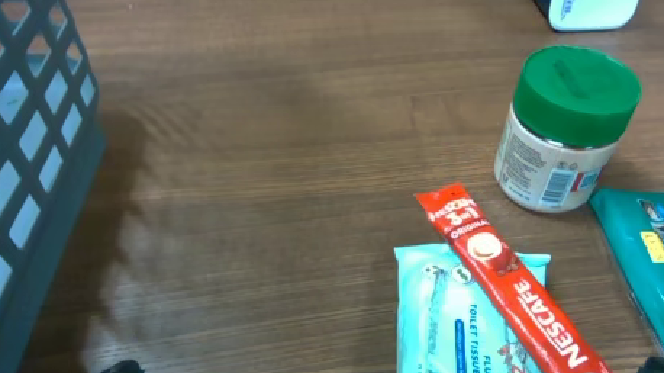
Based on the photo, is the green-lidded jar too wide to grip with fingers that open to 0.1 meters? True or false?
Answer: false
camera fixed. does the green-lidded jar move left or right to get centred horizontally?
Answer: left
